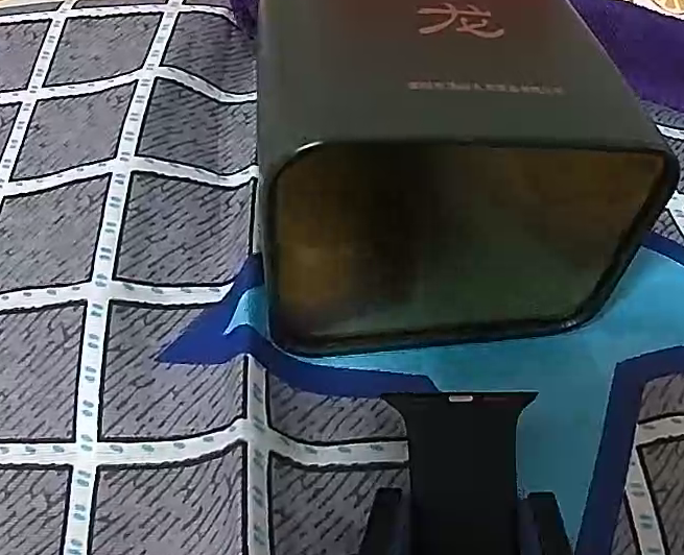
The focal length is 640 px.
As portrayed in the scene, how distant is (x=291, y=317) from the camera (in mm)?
137

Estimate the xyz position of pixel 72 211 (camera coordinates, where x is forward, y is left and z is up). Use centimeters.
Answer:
(16.3, 7.4, 1.9)

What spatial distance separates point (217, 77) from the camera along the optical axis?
200 millimetres

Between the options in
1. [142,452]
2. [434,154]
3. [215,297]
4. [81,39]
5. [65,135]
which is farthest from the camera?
[81,39]

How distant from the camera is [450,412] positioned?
0.420 ft

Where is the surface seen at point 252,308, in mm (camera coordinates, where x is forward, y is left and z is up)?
(144, 20, -7)

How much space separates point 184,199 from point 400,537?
10.7cm

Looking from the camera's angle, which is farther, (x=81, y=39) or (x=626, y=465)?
(x=81, y=39)

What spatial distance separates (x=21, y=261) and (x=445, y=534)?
125mm

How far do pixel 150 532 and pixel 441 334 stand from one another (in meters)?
0.08

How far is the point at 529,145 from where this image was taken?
0.10 meters

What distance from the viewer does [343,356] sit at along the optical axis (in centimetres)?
14.7

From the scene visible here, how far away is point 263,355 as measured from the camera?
13.9 cm

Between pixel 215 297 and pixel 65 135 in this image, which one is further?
pixel 65 135

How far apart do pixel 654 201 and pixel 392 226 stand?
54mm

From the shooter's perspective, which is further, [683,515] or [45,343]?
[45,343]

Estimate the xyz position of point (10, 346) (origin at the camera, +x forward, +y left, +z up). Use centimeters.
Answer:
(14.1, 8.1, -1.4)

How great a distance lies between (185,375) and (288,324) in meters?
0.03

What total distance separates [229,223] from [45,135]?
71 millimetres

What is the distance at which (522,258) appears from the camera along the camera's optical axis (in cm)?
13.0

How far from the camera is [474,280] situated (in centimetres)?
13.4

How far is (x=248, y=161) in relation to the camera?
0.599 feet

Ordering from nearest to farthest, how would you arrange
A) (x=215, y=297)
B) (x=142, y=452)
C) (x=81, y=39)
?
(x=142, y=452) → (x=215, y=297) → (x=81, y=39)
